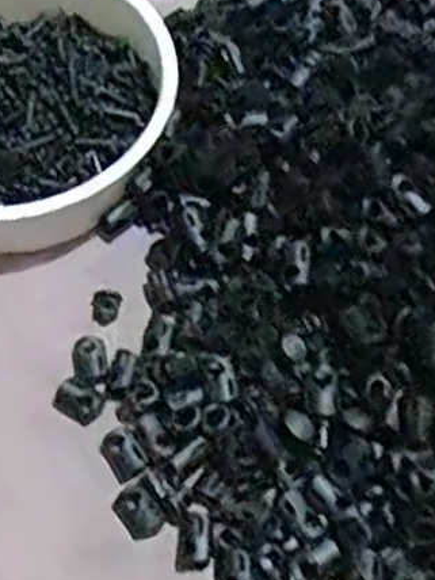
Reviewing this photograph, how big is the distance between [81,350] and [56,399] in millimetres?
24

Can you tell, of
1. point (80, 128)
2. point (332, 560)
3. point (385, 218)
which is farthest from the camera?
point (80, 128)

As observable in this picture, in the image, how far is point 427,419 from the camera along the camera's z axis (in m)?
0.318

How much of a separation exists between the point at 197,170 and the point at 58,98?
0.263 feet

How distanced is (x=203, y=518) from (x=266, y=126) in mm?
176

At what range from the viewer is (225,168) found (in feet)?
1.243

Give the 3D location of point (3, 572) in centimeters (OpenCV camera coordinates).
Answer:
(-8.2, 10.8, 31.0)

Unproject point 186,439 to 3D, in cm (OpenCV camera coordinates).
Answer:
(-1.3, 6.1, 33.4)

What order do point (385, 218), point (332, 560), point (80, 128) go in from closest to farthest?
1. point (332, 560)
2. point (385, 218)
3. point (80, 128)

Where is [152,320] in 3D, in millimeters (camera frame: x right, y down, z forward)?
(-29, 14, 368)

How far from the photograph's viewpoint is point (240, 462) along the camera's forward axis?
0.328m

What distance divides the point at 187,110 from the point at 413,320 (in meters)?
0.149

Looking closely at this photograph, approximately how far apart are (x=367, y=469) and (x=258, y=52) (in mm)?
210

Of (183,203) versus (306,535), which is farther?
(183,203)

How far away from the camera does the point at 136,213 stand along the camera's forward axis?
0.387 meters

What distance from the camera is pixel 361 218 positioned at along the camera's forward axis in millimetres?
351

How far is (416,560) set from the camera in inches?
12.31

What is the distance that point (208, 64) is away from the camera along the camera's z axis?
408mm

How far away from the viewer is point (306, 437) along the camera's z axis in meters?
0.328

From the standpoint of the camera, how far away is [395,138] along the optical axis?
36.0 centimetres

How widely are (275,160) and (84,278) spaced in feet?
0.336

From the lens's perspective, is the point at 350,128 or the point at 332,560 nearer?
the point at 332,560

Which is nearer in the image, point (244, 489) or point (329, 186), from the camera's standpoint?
point (244, 489)
